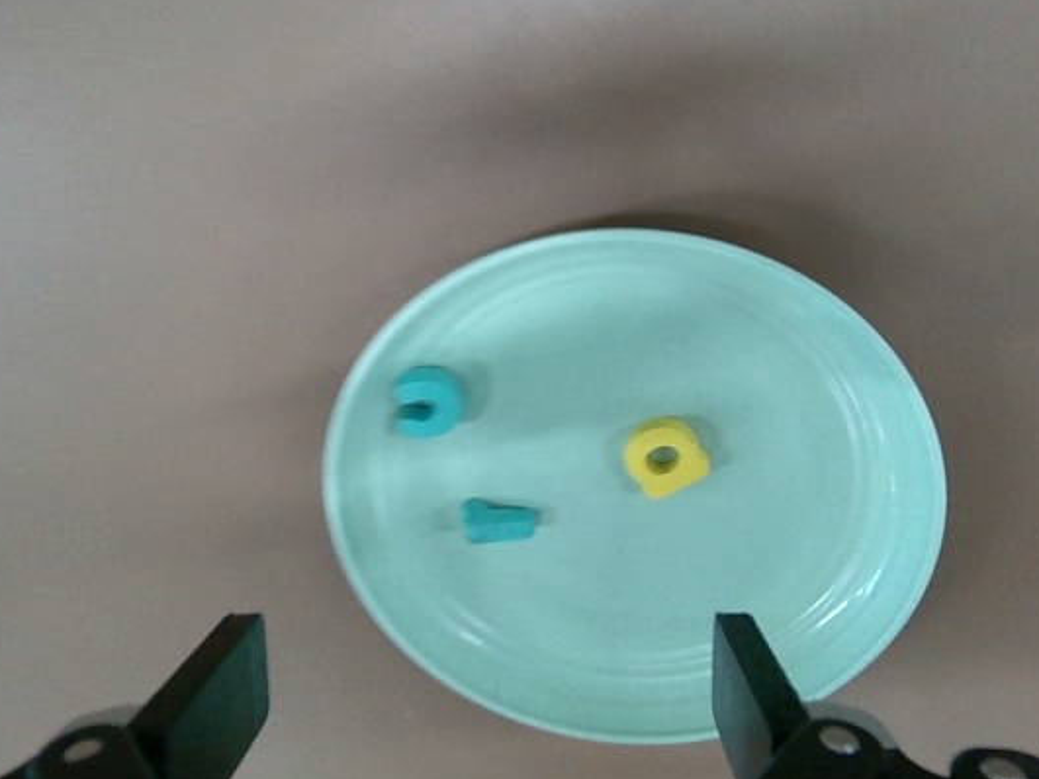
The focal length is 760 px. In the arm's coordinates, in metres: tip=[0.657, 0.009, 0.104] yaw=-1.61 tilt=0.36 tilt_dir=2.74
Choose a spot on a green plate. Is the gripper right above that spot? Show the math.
Green plate: pixel (593, 333)
Where the gripper would land: (548, 402)
Offset right in the picture ≈ 0.015 m
Offset up in the picture ≈ 0.026 m
Picture right, in the arm's axes = (cos(yaw), sin(yaw)) = (cos(-1.61), sin(-1.61)) = (-0.039, -0.999)
Picture up, in the arm's axes = (-sin(yaw), cos(yaw)) = (0.999, -0.039)
Move = offset right * picture right + offset up * picture up = 0.015 * (-0.039, -0.999) + 0.026 * (0.999, -0.039) = (0.025, -0.016) m
Target = tip + move = (0.657, 0.009) + (0.025, -0.016) = (0.682, -0.007) m
Length of the move = sqrt(0.025^2 + (-0.016)^2) = 0.030 m
Lined up (within 0.02 m)? 0.030 >= 0.02, so no
